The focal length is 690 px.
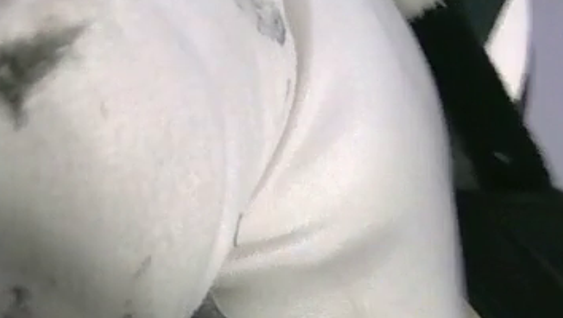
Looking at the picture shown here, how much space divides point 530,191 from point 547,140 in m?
0.67

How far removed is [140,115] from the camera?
0.09 m

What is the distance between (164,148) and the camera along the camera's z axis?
0.09 meters

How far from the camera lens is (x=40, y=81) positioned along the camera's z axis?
0.08m

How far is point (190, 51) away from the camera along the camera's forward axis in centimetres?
9.8

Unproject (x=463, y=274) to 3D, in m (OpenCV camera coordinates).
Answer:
(0.054, 0.035, 0.220)

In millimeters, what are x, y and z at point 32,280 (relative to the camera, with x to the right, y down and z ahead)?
(-31, 15, 81)

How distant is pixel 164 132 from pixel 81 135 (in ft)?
0.04

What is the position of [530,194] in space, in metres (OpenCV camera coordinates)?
(0.070, 0.011, 0.211)

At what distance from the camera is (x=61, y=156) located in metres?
0.08

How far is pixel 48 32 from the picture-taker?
0.08m

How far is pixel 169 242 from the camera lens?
0.291 ft

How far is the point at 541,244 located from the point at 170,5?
148 millimetres

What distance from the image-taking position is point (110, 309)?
8.4cm

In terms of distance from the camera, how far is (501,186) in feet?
0.72
